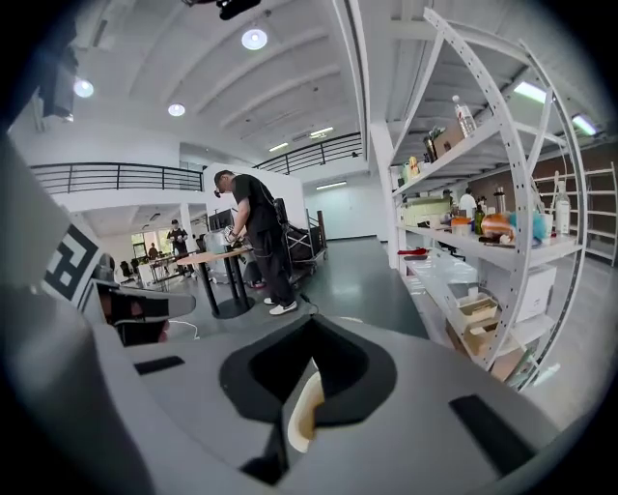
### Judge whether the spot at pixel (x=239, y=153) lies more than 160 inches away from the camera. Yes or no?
Yes

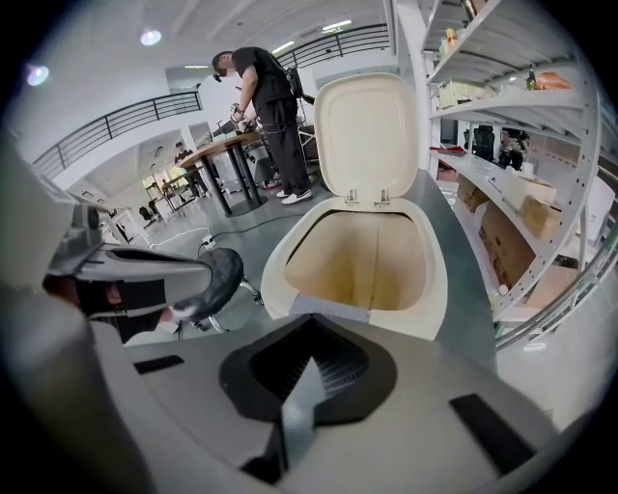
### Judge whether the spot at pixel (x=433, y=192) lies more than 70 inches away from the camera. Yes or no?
No

